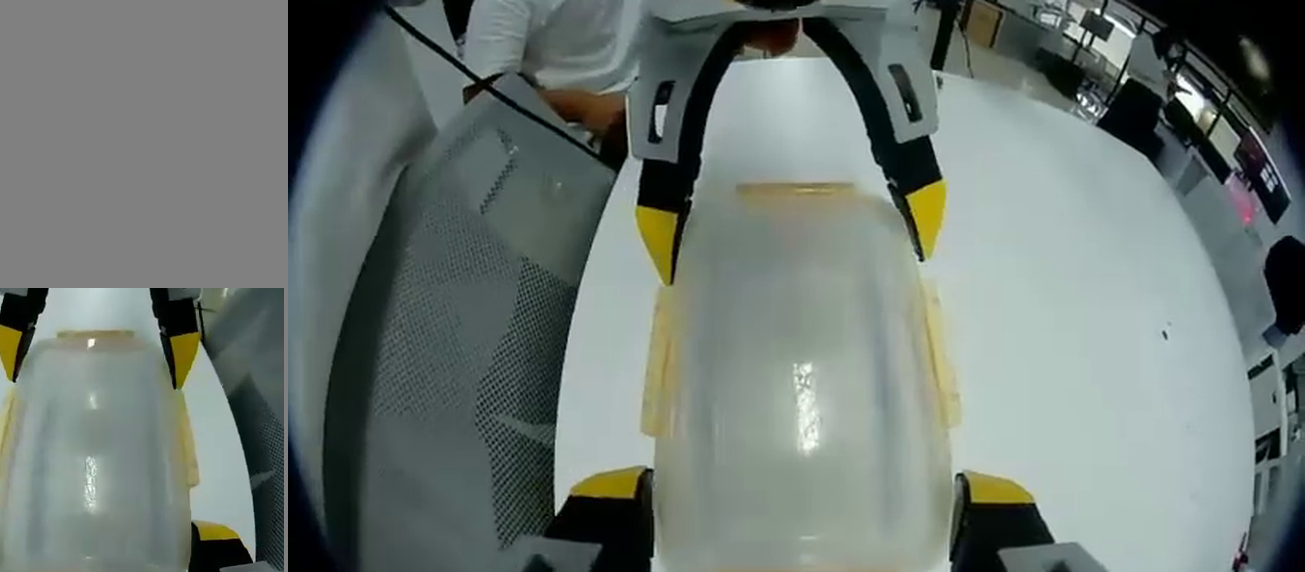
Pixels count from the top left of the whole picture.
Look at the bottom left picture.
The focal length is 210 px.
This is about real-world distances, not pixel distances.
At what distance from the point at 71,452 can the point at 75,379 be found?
71 millimetres

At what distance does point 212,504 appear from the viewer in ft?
0.59

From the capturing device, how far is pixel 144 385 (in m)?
0.19

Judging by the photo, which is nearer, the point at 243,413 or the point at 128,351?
the point at 128,351

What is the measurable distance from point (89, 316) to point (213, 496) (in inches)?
11.41

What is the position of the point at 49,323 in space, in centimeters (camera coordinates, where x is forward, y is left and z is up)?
(25.3, 12.8, 16.2)

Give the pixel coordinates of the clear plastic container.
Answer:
[91,441]

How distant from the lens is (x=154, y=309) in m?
0.12

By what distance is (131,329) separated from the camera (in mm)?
270

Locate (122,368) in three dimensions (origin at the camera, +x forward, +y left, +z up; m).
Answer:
(0.193, 0.018, 0.060)

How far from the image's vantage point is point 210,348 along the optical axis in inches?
11.69

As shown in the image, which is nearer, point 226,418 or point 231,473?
point 231,473

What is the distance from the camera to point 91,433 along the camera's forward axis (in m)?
0.17

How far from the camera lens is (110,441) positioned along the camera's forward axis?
16.6cm

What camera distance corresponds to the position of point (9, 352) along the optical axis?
11.4cm

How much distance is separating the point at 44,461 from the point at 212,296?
2.94 m

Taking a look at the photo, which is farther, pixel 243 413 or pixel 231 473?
pixel 243 413
